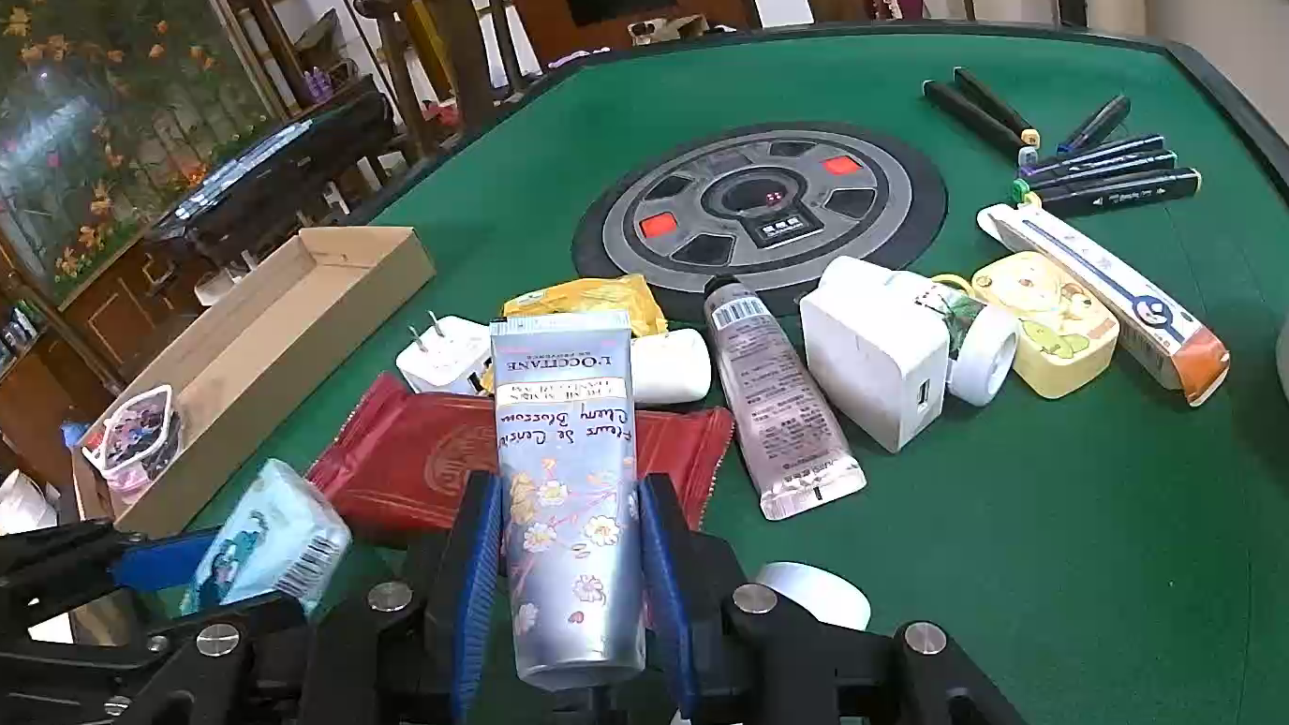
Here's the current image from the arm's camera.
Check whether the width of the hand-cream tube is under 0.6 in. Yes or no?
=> no
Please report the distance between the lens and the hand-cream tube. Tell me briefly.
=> The depth at the hand-cream tube is 4.6 in.
